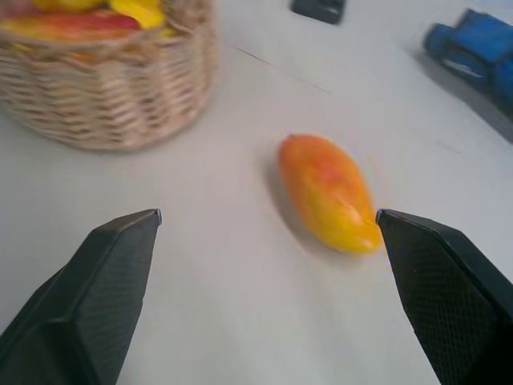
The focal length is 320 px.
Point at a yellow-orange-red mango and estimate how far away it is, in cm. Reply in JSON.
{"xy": [326, 188], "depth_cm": 22.2}
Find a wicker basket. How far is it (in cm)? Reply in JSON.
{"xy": [141, 86], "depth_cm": 22.1}
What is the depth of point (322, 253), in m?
0.240
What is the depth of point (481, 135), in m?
0.351
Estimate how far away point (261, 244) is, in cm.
24.1
